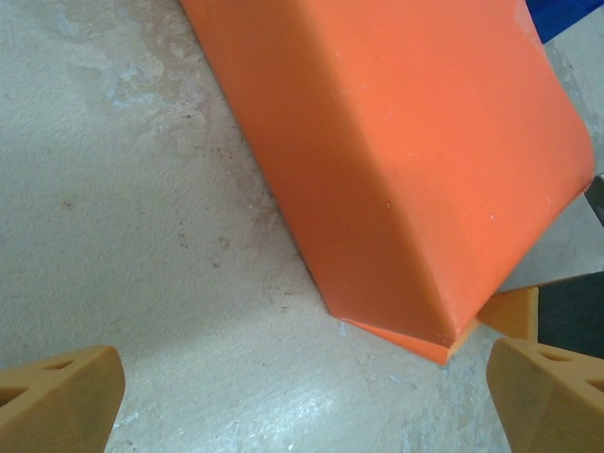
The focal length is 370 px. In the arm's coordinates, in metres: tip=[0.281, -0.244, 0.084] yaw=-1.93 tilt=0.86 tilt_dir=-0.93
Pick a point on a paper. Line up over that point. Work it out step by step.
Paper: pixel (406, 142)
Spot straight below the gripper: (212, 340)
Error right in the image ≈ 0.037 m
Error up in the image ≈ 0.067 m
Image right, in the arm's axes = (cos(yaw), sin(yaw)) = (cos(-1.93), sin(-1.93)) = (-0.352, -0.936)
Image up, in the arm's axes = (-sin(yaw), cos(yaw)) = (0.936, -0.352)
Move = error right × image right + error up × image up = 0.037 × (-0.352, -0.936) + 0.067 × (0.936, -0.352) = (0.050, -0.058) m
New position = tip + move = (0.281, -0.244) + (0.050, -0.058) = (0.331, -0.302) m
Length of the move = √(0.050² + (-0.058)²) = 0.077 m
Already lined up (within 0.02 m)? 0.077 ≥ 0.02, so no
